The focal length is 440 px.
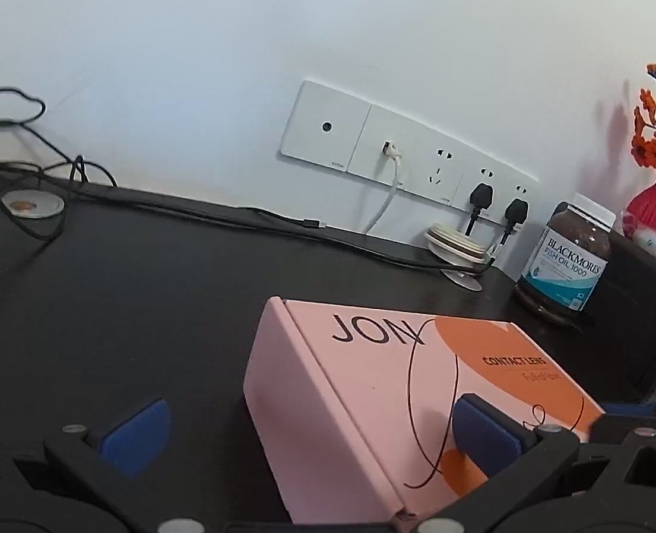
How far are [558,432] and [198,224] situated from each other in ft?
1.193

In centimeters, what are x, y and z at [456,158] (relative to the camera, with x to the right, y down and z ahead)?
(17.3, -14.7, 56.8)

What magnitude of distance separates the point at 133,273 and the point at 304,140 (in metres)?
0.271

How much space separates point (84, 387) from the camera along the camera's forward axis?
174 millimetres

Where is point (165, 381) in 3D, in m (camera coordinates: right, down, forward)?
(-0.079, 0.055, 0.201)

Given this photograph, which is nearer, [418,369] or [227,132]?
[418,369]

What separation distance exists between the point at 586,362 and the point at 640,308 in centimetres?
13.4

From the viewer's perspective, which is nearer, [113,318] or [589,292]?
[113,318]

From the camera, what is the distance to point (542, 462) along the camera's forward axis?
0.251 ft

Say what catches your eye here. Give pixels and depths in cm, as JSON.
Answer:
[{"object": "black counter", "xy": [72, 295], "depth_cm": 23.0}]

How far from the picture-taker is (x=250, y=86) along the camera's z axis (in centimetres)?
43.7

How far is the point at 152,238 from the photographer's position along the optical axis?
337mm

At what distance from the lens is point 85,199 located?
35.7 centimetres

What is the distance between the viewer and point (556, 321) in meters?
0.507

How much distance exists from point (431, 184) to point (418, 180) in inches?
0.89

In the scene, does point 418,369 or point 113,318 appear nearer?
point 418,369

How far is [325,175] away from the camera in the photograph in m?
0.515

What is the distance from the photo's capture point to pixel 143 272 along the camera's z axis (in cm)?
28.5
